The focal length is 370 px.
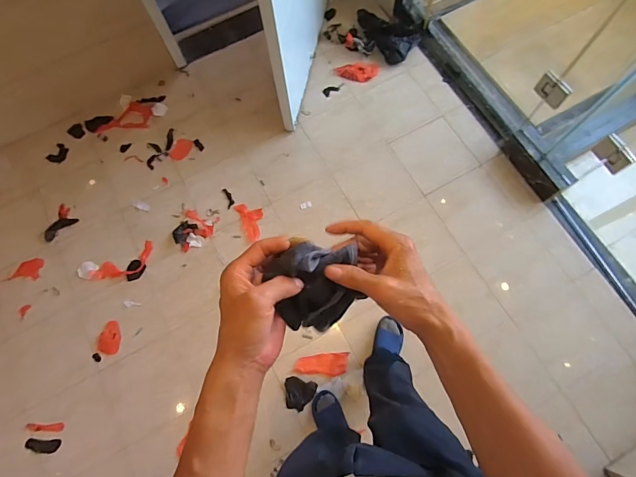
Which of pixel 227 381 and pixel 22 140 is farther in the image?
pixel 22 140

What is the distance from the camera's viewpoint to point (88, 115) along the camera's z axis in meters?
1.732

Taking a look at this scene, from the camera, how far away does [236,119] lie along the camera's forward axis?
1.740 metres

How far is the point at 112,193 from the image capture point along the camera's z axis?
1.615 meters

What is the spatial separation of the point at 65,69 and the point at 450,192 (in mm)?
1768

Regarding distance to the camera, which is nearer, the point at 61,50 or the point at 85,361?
the point at 85,361

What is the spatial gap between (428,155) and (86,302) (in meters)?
1.552

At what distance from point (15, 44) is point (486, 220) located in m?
2.059

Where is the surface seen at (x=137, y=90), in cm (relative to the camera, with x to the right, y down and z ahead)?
(-86.0, -70.6, 176.1)

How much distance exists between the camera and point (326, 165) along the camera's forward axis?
63.67 inches

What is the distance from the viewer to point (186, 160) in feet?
5.484

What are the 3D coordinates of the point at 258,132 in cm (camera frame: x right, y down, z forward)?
(-27.8, -49.5, 172.4)

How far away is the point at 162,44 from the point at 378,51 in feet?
3.315

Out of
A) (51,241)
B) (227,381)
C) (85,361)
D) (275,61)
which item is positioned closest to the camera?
(227,381)

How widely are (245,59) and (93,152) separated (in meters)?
0.838

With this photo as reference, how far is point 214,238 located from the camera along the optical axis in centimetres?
155.4

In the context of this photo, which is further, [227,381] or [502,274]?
[502,274]

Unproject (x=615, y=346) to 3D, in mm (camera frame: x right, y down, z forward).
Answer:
(1125, 410, 1397)

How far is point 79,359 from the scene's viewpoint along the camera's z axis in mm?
1418

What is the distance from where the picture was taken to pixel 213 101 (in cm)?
176.7

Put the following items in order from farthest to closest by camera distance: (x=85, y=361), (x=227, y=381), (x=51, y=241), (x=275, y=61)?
(x=51, y=241) → (x=85, y=361) → (x=275, y=61) → (x=227, y=381)

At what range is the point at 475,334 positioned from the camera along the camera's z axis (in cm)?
147.0

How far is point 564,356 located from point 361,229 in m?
1.418
